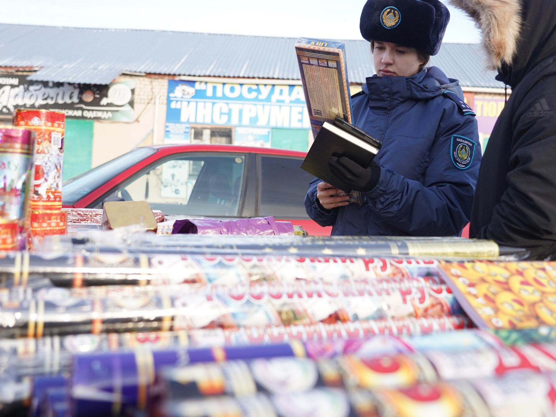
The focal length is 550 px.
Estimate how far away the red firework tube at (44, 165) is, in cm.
141.7
